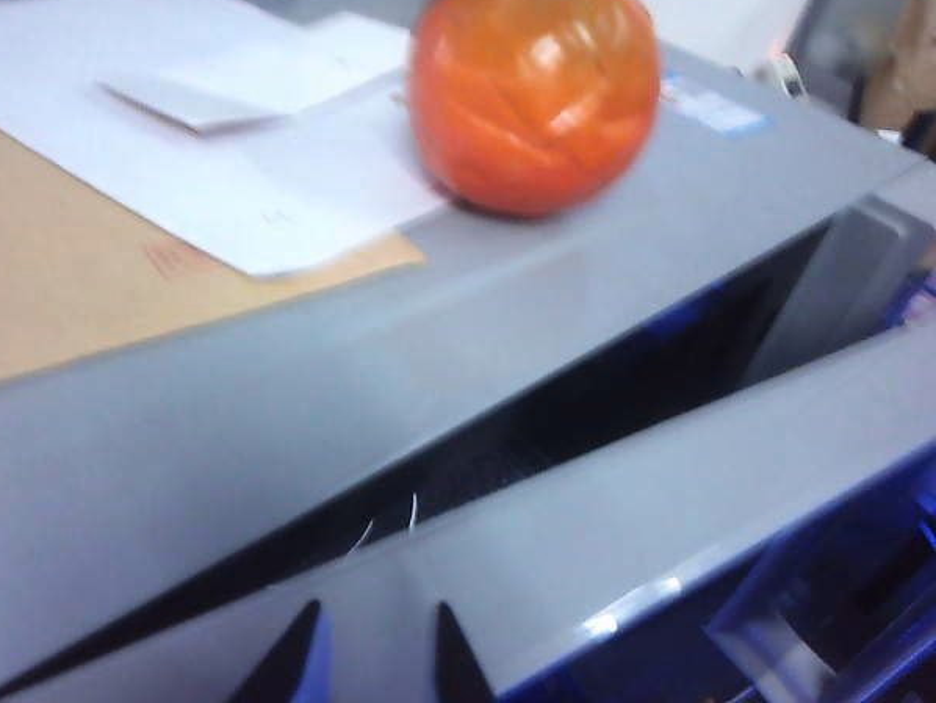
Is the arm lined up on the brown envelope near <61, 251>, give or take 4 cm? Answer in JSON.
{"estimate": false}
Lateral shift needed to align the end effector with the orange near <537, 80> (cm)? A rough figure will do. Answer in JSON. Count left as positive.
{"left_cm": -3}
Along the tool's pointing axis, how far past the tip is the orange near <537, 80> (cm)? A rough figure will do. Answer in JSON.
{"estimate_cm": 13}
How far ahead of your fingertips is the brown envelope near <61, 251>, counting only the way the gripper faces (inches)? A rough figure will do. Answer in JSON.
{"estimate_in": 4}
